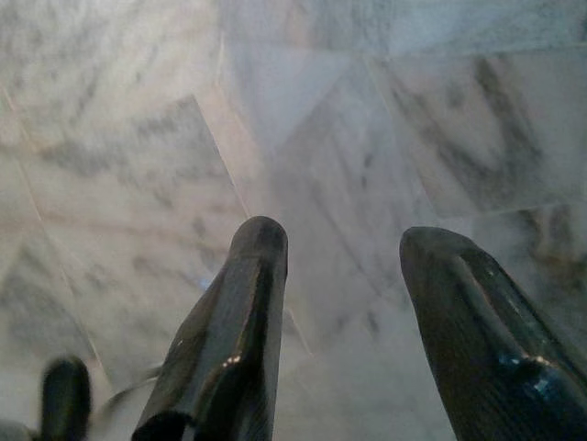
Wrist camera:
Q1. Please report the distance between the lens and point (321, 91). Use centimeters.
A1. 65.4 cm

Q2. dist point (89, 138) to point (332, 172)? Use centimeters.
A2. 41.3 cm

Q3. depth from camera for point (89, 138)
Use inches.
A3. 24.1 in

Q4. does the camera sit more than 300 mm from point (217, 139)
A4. yes

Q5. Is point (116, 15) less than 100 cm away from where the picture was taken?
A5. yes

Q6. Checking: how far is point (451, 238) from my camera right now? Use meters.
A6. 0.084 m

